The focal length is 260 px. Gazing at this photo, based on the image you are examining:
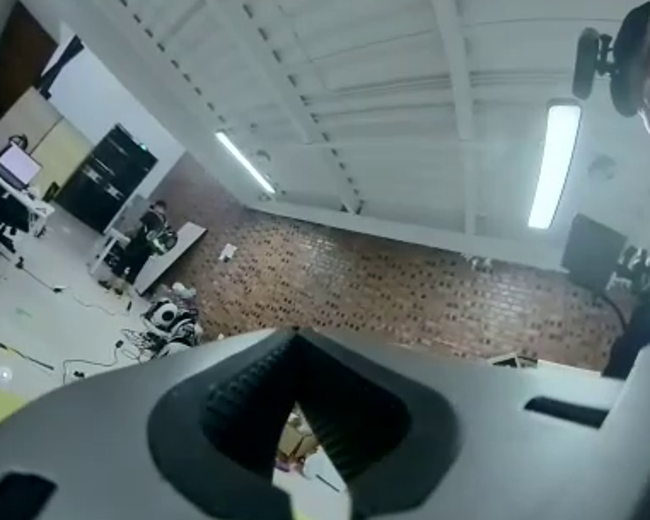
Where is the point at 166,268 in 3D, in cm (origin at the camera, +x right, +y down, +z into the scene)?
(-300.1, 27.1, 446.2)

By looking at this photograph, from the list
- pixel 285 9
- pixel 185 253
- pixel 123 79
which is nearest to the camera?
pixel 285 9

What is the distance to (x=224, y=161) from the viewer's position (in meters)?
3.762

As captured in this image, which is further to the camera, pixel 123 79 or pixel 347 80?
pixel 123 79

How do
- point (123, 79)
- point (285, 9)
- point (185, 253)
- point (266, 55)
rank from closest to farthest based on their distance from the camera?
point (285, 9)
point (266, 55)
point (123, 79)
point (185, 253)

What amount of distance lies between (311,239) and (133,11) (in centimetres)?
381.6

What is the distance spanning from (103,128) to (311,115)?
690.4 cm

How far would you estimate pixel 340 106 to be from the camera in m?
2.123

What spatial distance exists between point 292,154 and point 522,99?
2604 mm

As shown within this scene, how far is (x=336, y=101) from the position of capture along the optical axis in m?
2.078

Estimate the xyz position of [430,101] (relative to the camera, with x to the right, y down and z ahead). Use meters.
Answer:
(0.857, -1.178, 1.701)

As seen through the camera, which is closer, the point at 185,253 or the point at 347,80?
the point at 347,80

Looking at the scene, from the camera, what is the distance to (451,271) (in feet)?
8.850

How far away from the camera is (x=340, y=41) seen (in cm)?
148.7

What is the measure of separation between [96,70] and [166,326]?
21.971ft

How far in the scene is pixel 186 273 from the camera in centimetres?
455.2

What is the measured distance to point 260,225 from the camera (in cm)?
434.3

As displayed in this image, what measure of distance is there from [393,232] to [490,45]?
89.82 inches

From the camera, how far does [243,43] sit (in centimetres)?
155.3

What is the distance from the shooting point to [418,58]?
1.413 meters

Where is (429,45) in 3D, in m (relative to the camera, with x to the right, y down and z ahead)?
(0.739, -1.356, 1.285)

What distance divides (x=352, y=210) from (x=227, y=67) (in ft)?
7.966

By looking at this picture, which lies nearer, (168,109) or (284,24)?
(284,24)
